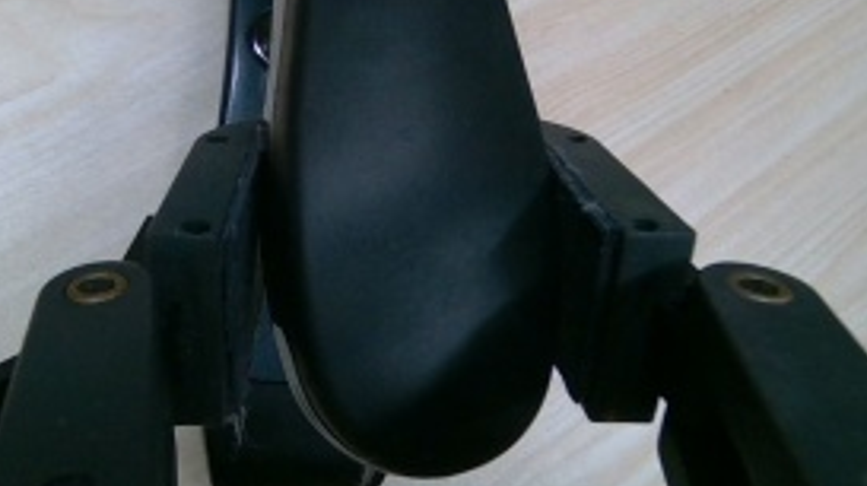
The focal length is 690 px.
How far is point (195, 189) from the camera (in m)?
0.088
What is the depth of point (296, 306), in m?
0.086
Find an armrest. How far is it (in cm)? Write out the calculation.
Location: (404, 163)
Endpoints: (271, 136), (541, 136)
Size in pixels = 541 − 271 = 270 px
True size ≈ 3.7 cm
Depth = focal length × true size / size in pixels = 690 × 3.7 / 270 = 9.5 cm
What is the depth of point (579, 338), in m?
0.086
